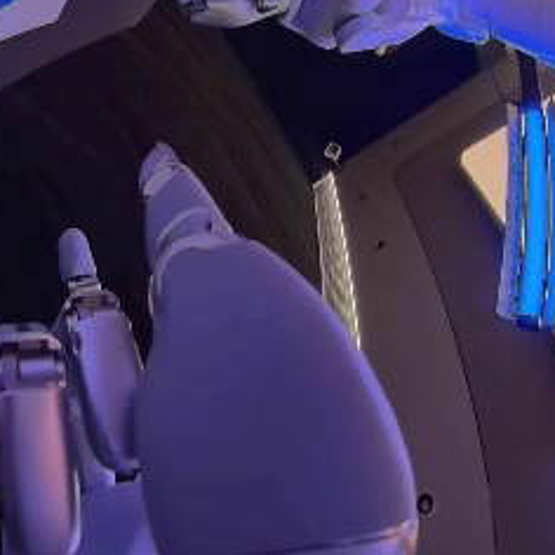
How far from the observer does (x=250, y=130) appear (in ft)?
6.664

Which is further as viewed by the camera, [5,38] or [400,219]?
[400,219]

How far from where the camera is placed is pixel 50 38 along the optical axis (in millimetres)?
311

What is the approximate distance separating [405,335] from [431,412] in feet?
1.250

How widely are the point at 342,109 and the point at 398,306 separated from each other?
1.535m

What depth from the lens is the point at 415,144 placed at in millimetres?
2562

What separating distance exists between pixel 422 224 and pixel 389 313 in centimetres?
59.4

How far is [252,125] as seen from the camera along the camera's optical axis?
6.898ft

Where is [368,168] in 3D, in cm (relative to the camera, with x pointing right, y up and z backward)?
(78.9, 72.2, -267.7)

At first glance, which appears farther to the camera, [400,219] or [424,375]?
[400,219]

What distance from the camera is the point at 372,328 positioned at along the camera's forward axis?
1.814 metres

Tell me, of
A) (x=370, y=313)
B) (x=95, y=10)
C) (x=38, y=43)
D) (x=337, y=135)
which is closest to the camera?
(x=38, y=43)

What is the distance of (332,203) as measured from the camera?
2.648 metres

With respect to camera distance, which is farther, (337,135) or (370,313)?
(337,135)

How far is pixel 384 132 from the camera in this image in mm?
2817

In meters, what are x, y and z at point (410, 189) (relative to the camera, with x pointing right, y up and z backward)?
(0.992, 0.502, -2.296)

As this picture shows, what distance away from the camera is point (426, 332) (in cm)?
164.4

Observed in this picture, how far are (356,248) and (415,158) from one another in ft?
2.761

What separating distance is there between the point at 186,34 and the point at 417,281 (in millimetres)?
1761

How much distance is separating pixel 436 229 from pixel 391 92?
121.5 centimetres

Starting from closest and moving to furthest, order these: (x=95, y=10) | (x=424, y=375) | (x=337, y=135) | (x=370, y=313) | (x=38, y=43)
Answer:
(x=38, y=43)
(x=95, y=10)
(x=424, y=375)
(x=370, y=313)
(x=337, y=135)

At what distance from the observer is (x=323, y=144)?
110.10 inches

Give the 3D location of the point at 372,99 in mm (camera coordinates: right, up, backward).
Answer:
(892, 1209, -2675)
